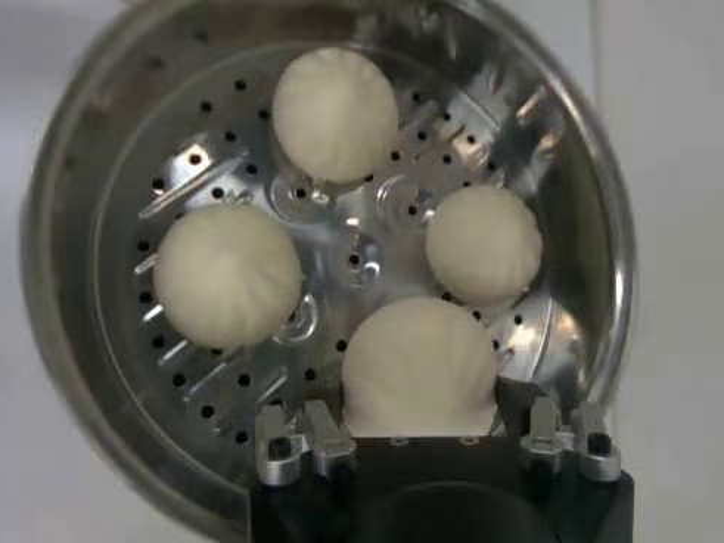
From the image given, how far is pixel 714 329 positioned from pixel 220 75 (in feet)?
1.536

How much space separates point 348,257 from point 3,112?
0.326 m

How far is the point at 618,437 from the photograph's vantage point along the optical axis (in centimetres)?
46.6

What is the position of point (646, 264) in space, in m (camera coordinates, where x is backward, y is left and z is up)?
(-0.455, -0.280, 0.007)

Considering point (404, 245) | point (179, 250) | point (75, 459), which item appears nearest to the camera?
point (179, 250)

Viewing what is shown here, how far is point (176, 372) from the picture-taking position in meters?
0.268

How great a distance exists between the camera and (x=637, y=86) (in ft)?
1.623

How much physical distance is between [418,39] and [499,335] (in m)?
0.194

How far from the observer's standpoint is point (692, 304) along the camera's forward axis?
0.436 meters

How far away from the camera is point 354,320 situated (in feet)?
0.968

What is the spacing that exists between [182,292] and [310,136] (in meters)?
0.109

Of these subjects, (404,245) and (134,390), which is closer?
(134,390)

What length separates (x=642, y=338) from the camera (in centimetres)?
45.1

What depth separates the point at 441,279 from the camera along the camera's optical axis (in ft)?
0.989

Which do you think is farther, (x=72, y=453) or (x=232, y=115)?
(x=72, y=453)

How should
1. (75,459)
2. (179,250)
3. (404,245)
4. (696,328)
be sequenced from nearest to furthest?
(179,250)
(404,245)
(75,459)
(696,328)

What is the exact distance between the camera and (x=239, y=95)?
303 millimetres

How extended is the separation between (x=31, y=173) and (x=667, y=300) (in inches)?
19.39

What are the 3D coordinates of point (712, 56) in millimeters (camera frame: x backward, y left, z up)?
(-477, -365, 223)

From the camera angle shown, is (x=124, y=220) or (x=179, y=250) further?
(x=124, y=220)

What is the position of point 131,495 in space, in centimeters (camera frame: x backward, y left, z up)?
(-38.8, 17.9, -17.5)

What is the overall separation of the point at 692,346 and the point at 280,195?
39.9 centimetres

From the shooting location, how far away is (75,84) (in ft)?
0.699
